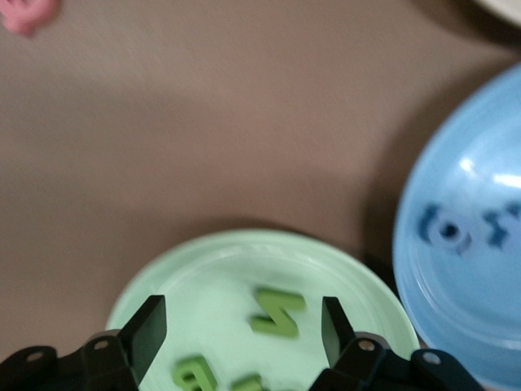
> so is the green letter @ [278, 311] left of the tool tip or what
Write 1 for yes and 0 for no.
0
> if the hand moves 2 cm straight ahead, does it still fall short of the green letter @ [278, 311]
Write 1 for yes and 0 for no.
1
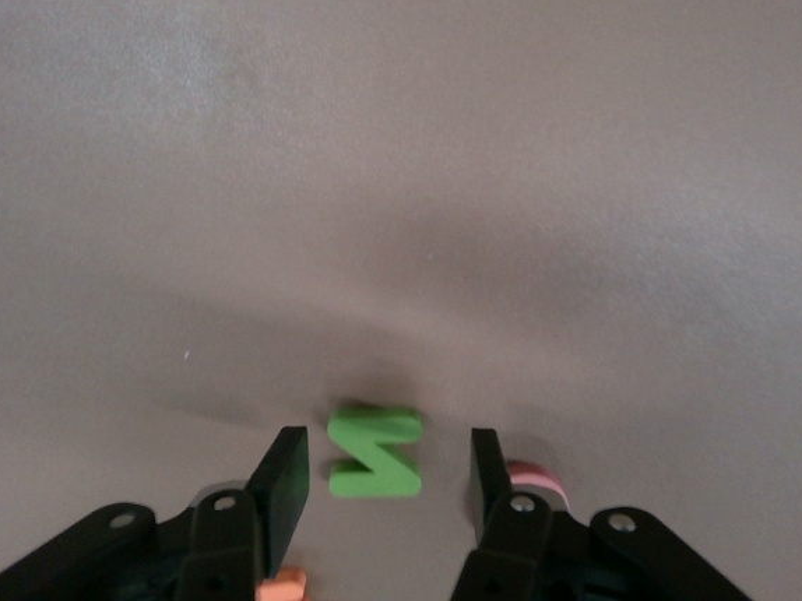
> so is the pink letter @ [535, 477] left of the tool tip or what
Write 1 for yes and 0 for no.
0
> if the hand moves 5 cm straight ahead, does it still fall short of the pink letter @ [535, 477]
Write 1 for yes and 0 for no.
0
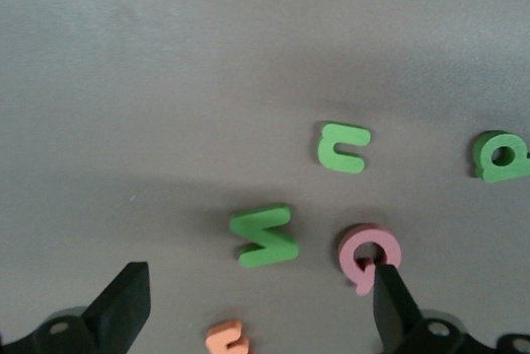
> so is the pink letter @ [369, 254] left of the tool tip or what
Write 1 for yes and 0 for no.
0
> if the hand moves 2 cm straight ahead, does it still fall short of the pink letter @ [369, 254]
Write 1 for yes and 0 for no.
1
